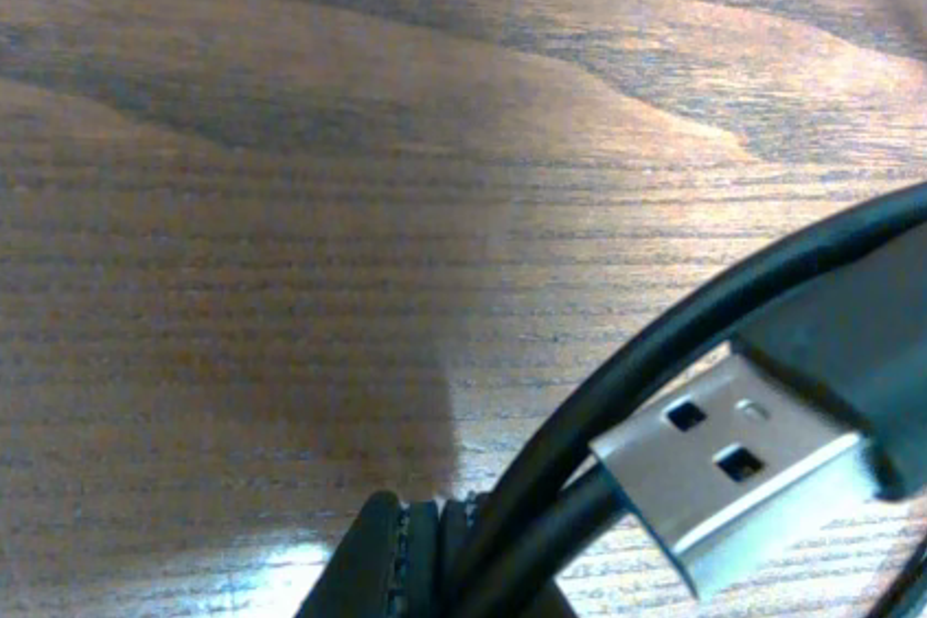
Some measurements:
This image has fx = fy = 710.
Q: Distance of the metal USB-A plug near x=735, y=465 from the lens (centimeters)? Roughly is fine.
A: It's about 7 cm away.
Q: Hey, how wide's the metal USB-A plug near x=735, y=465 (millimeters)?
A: 19 mm wide.
